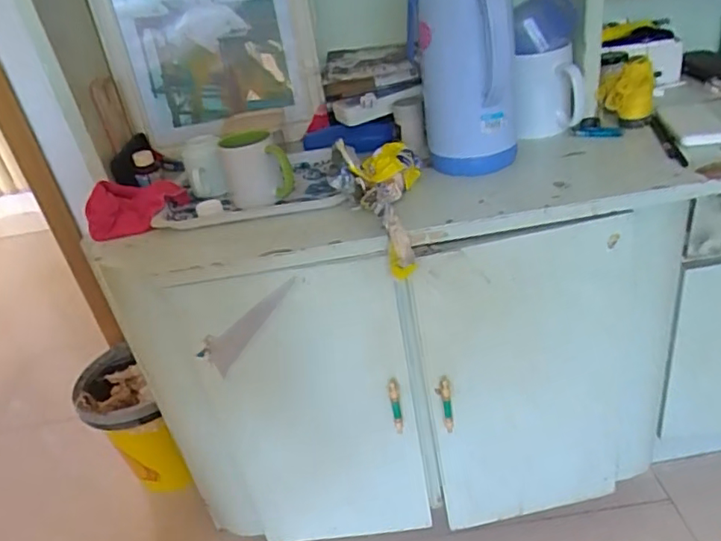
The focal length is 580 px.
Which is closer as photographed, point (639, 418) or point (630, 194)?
point (630, 194)

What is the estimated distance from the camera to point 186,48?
3.359 ft

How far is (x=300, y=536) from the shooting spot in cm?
103.1

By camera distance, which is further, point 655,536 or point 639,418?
point 655,536

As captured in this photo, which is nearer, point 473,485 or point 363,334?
point 363,334

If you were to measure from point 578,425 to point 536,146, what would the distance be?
43.7 cm

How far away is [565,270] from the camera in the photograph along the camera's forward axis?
76.8cm

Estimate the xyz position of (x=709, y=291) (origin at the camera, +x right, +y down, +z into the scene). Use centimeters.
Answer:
(56.3, 3.4, 94.2)

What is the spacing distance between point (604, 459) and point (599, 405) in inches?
5.18

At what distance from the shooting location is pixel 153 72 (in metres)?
1.054

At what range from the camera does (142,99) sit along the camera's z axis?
1.005m

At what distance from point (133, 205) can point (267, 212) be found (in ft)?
0.726

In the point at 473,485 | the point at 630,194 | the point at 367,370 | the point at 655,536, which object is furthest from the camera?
the point at 655,536

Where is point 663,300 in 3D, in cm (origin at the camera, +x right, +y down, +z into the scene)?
(42.7, 4.3, 82.1)

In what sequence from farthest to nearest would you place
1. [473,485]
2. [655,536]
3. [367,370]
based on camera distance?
[655,536]
[473,485]
[367,370]

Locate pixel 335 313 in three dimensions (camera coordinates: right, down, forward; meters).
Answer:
(-0.034, 0.058, 0.786)

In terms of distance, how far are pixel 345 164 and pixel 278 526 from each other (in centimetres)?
64.4

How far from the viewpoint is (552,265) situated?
0.763 meters

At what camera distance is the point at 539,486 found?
0.968m

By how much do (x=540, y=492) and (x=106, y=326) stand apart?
990 mm

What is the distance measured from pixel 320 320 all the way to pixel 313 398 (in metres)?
0.136

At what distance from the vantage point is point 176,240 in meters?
0.828

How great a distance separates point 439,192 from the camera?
0.817 m
